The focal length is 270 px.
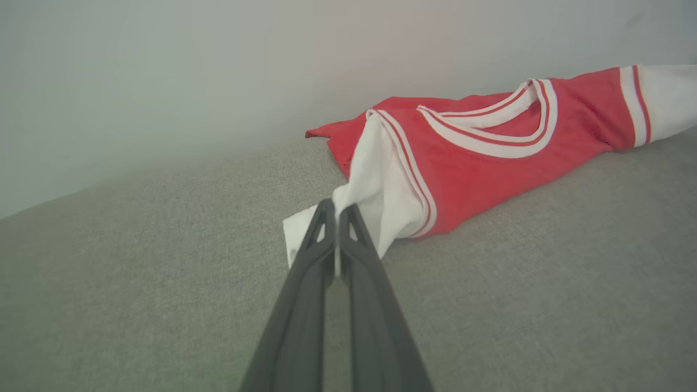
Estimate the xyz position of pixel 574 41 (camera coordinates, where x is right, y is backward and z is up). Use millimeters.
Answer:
(426, -481, 276)

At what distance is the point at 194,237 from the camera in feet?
0.677

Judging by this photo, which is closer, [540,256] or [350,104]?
[540,256]

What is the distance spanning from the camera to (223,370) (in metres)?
0.142

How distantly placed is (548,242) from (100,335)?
1.001 feet

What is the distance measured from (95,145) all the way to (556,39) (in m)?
0.808

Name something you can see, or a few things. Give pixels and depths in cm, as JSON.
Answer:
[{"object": "pale wall", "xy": [218, 82], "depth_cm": 38.7}, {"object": "garment", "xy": [469, 164], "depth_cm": 23.1}]

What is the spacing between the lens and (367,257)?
76 mm

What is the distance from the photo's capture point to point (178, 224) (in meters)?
0.218

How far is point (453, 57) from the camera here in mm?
449

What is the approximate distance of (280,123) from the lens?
46.0 centimetres

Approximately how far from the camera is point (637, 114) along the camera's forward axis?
0.801 feet

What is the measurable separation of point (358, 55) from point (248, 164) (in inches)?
9.92

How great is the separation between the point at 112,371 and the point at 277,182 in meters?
0.168

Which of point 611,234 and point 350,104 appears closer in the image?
point 611,234

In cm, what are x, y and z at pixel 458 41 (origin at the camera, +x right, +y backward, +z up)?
(18.1, -43.0, 23.9)

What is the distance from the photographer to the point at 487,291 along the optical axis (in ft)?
0.550
